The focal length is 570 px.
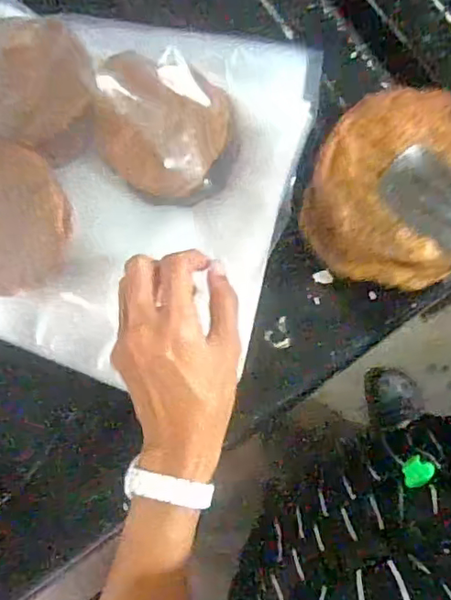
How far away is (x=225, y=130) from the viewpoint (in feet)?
1.39

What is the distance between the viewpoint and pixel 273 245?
1.444 feet

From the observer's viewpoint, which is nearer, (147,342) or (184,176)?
(147,342)

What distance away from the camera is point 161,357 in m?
0.34

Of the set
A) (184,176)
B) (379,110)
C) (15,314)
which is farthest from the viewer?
(15,314)

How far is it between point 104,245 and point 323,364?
7.61 inches

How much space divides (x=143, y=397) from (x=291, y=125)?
233mm

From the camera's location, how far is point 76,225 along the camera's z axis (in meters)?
0.46

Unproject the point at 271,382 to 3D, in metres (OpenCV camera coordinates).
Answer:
(0.036, 0.065, 0.442)

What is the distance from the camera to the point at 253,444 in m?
0.43

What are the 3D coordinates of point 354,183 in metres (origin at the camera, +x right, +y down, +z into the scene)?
(0.075, -0.067, 0.334)

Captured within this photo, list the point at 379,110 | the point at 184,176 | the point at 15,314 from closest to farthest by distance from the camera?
1. the point at 379,110
2. the point at 184,176
3. the point at 15,314

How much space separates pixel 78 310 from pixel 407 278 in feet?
0.85

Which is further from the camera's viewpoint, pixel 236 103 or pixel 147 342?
pixel 236 103

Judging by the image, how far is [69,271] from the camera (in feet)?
1.51

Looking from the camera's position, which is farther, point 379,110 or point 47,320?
point 47,320

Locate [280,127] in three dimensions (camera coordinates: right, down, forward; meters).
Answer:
(0.041, -0.129, 0.438)

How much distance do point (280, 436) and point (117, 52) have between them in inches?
12.37

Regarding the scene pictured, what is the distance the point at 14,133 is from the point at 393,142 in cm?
28.5

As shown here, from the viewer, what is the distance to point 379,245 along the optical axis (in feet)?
1.08

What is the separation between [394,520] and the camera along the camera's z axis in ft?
1.30

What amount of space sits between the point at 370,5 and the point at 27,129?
27.8cm

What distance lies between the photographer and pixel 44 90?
452 millimetres
